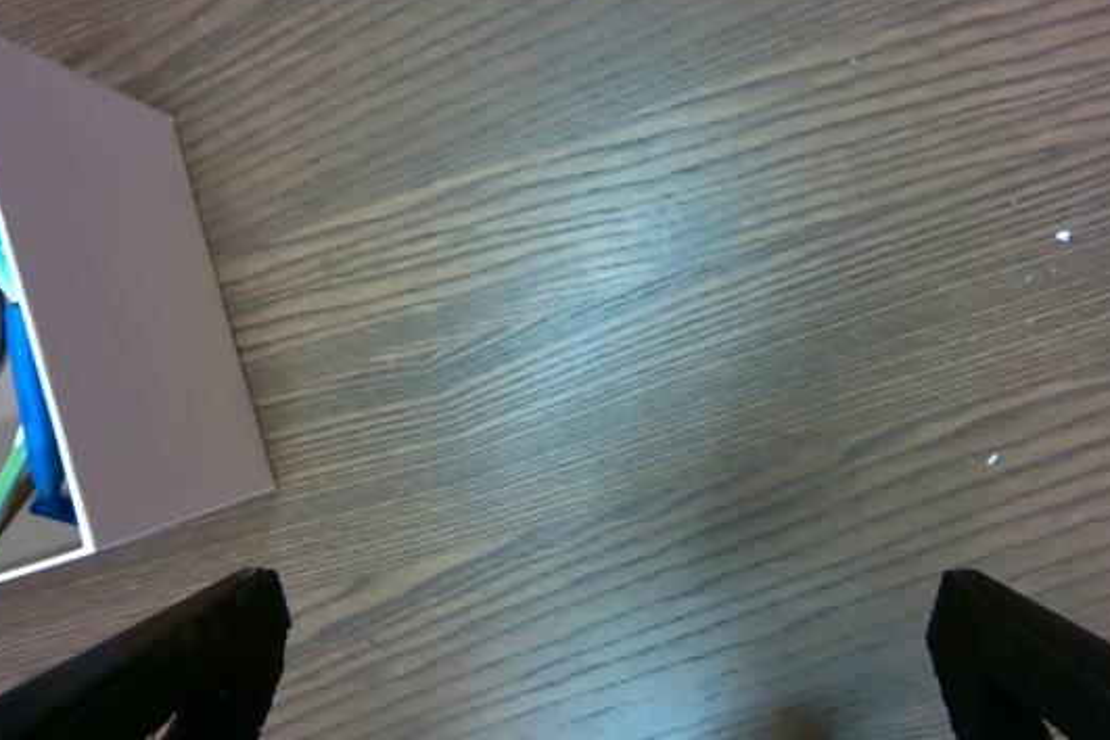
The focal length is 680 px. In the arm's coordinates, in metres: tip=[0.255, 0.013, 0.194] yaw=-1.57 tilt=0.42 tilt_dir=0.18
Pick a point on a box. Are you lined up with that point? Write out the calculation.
Box: pixel (57, 157)
Spot straight below the gripper: (636, 432)
Error right in the picture ≈ -0.211 m
Error up in the picture ≈ 0.104 m
Picture right, in the arm's axes = (cos(yaw), sin(yaw)) = (cos(-1.57), sin(-1.57)) = (0.001, -1.000)
Picture up, in the arm's axes = (-sin(yaw), cos(yaw)) = (1.000, 0.001)
Move = error right × picture right + error up × picture up = -0.211 × (0.001, -1.000) + 0.104 × (1.000, 0.001) = (0.104, 0.211) m
Goal = tip + move = (0.255, 0.013) + (0.104, 0.211) = (0.359, 0.224) m
Length of the move = √(0.104² + 0.211²) = 0.235 m
Lined up (within 0.02 m)? 0.235 ≥ 0.02, so no
